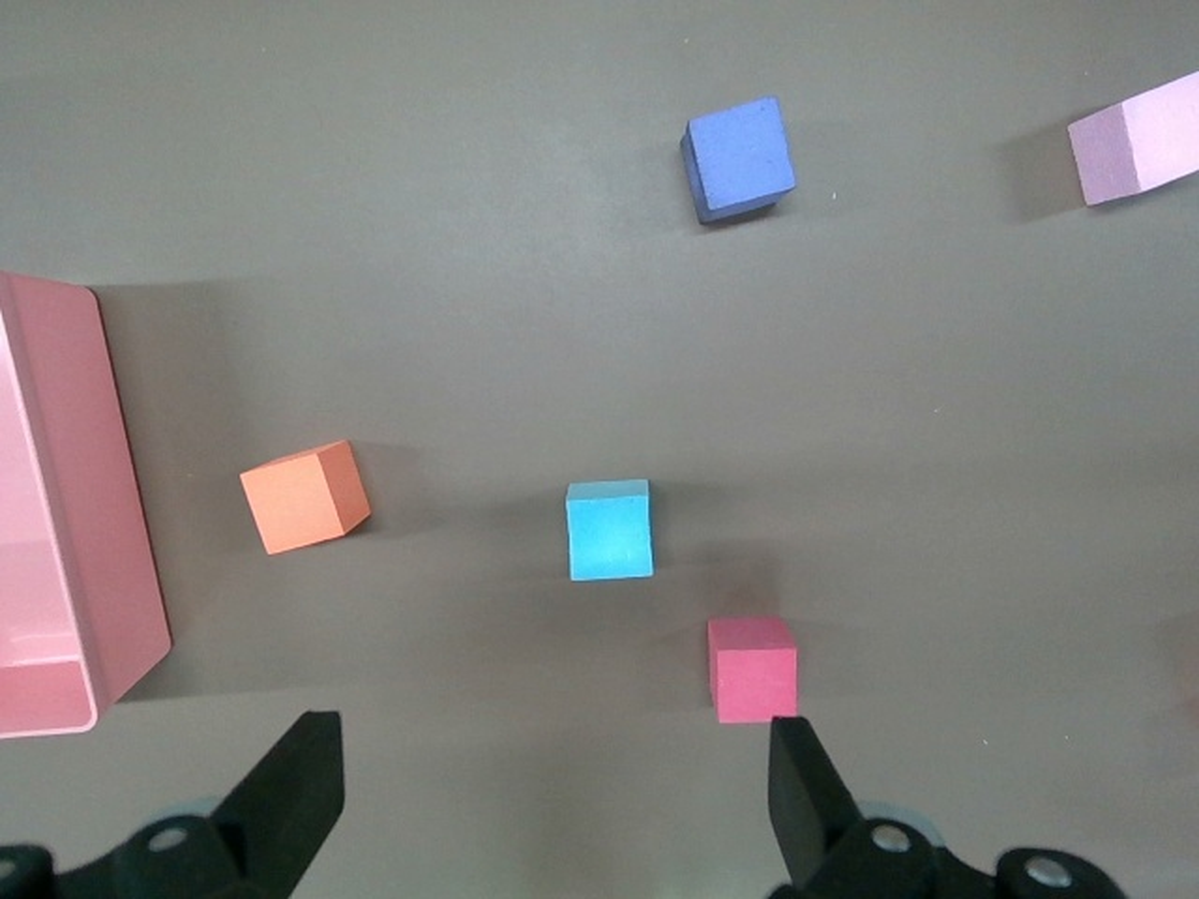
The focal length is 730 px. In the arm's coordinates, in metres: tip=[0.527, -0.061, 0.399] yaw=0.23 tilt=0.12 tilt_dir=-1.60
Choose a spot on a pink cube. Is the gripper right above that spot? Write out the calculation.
Pink cube: at (752, 650)
Where the gripper would land: (608, 429)
Gap right in the image ≈ 0.103 m
Gap up in the image ≈ -0.153 m
Image right, in the arm's axes = (cos(yaw), sin(yaw)) = (cos(0.23), sin(0.23)) = (0.974, 0.228)
Image up, in the arm's axes = (-sin(yaw), cos(yaw)) = (-0.228, 0.974)
Move = gap right * image right + gap up * image up = 0.103 * (0.974, 0.228) + (-0.153) * (-0.228, 0.974) = (0.135, -0.126) m
New position = tip + move = (0.527, -0.061) + (0.135, -0.126) = (0.662, -0.187) m
Length of the move = sqrt(0.135^2 + (-0.126)^2) = 0.185 m
Lined up (within 0.02 m)? 0.185 >= 0.02, so no
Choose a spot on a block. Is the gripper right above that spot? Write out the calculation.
Block: at (306, 497)
Where the gripper would land: (608, 429)
Gap right in the image ≈ -0.214 m
Gap up in the image ≈ -0.034 m
Image right, in the arm's axes = (cos(yaw), sin(yaw)) = (cos(0.23), sin(0.23)) = (0.974, 0.228)
Image up, in the arm's axes = (-sin(yaw), cos(yaw)) = (-0.228, 0.974)
Move = gap right * image right + gap up * image up = -0.214 * (0.974, 0.228) + (-0.034) * (-0.228, 0.974) = (-0.201, -0.082) m
New position = tip + move = (0.527, -0.061) + (-0.201, -0.082) = (0.326, -0.143) m
Length of the move = sqrt((-0.201)^2 + (-0.082)^2) = 0.217 m
Lined up (within 0.02 m)? 0.217 >= 0.02, so no
